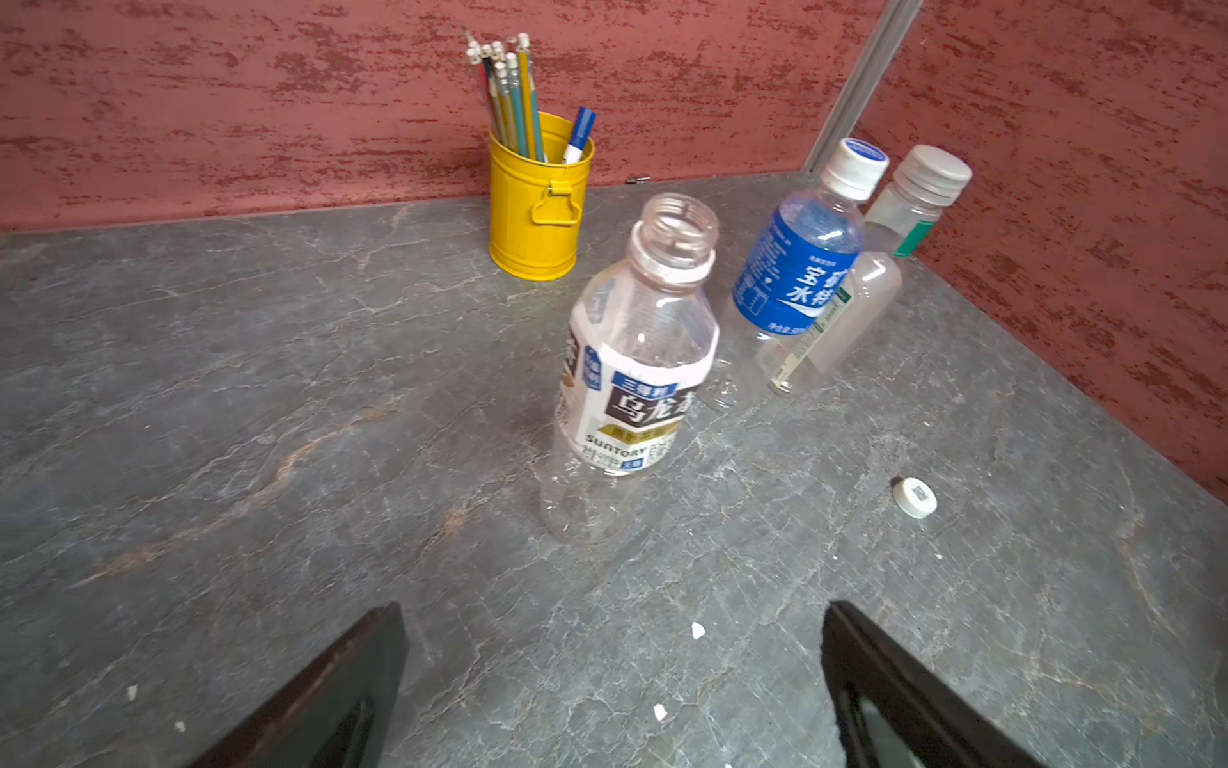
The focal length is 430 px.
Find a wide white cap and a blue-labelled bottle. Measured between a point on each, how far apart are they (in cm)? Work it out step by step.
Wide white cap: at (931, 174), depth ≈ 27.7 cm
Blue-labelled bottle: at (799, 262), depth ≈ 27.6 cm
Gap across the image ≈ 10.1 cm
Depth gap = 27.7 - 27.6 = 0.1 cm
Total distance = sqrt(gap across the image^2 + depth gap^2) = sqrt(10.1^2 + 0.1^2) = 10.1 cm
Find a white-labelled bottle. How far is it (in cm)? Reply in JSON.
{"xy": [641, 342], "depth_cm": 16.3}
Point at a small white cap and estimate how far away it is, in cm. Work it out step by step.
Location: (859, 164)
Edges: (831, 156), (877, 182)
Size in the image = sqrt((877 - 831)^2 + (182 - 156)^2) = 53 px
Actual size ≈ 2.9 cm
Distance = focal length * actual size / size in the image = 430 * 2.9 / 53 = 23.5 cm
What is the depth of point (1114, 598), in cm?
35.6
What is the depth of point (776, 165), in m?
0.78
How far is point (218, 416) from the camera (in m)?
0.29
